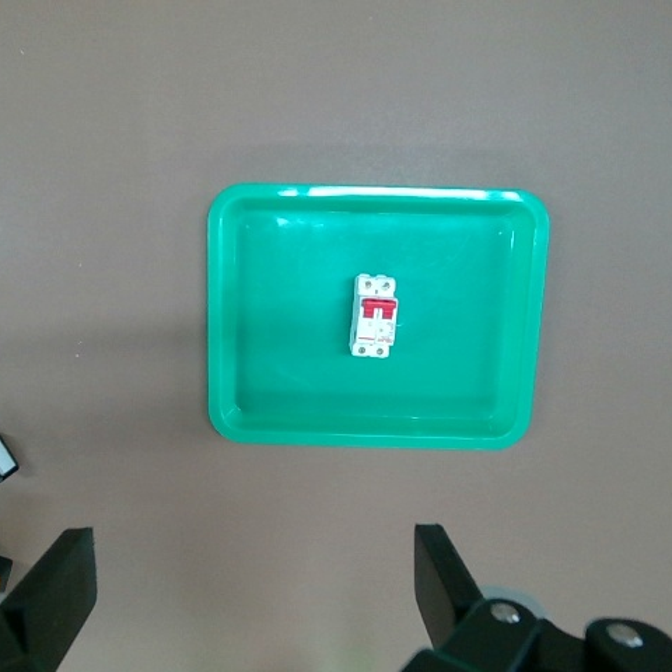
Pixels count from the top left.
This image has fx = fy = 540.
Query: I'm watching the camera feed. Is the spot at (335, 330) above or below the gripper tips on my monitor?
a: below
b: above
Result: b
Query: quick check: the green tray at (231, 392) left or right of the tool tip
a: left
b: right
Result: a
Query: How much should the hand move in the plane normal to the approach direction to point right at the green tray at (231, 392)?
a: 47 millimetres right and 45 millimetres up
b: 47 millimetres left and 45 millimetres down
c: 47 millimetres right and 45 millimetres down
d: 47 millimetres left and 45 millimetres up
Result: b
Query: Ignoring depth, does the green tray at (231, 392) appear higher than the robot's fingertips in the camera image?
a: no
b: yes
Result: b
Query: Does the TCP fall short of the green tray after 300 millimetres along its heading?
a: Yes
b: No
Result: a
